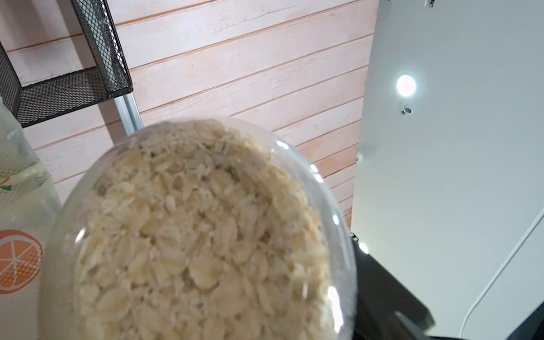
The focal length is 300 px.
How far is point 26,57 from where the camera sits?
0.367m

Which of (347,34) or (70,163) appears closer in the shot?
(70,163)

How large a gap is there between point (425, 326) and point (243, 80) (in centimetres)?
53.0

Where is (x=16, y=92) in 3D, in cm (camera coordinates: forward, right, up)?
(31.9, -30.2, 8.5)

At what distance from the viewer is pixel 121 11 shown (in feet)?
1.332

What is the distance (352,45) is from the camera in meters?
0.691

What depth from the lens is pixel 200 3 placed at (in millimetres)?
463

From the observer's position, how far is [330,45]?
65.7 centimetres

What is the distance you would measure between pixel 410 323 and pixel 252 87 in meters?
0.550

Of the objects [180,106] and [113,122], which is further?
[180,106]

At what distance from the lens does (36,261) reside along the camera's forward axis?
24.5 centimetres

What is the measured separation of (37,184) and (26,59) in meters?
0.239

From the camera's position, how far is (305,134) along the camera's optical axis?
0.754m

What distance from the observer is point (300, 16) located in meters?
0.578

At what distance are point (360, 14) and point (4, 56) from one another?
0.627 m

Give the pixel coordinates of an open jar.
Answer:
[196,279]

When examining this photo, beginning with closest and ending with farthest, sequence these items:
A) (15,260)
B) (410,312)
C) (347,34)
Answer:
(410,312)
(15,260)
(347,34)

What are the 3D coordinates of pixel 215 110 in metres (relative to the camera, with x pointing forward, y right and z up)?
(0.582, -0.114, 0.110)
